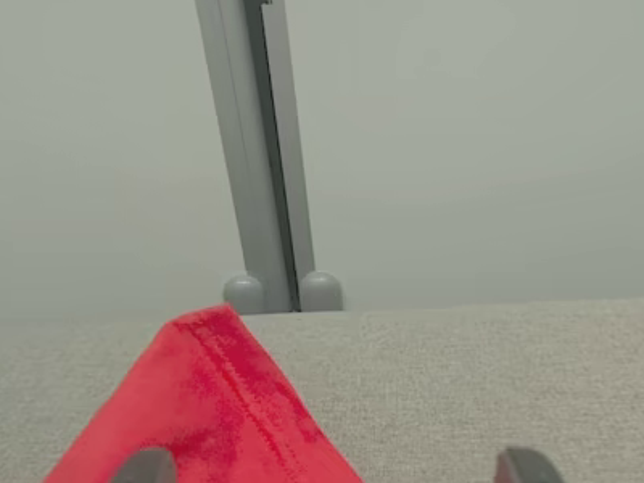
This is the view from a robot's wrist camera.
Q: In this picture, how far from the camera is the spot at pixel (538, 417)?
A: 30.0 cm
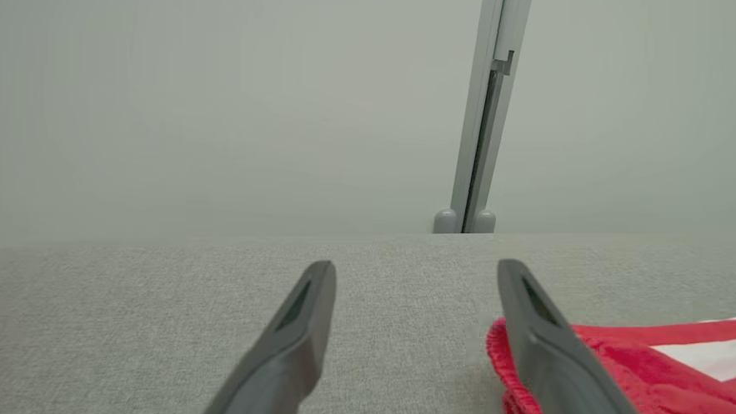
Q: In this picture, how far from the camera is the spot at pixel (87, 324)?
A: 25.6 cm
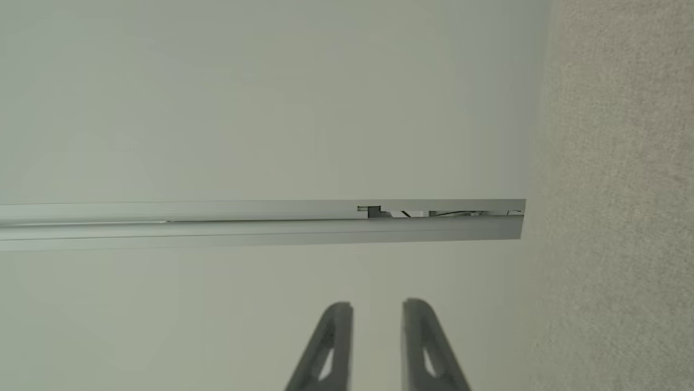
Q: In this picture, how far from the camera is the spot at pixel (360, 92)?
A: 62.0 cm
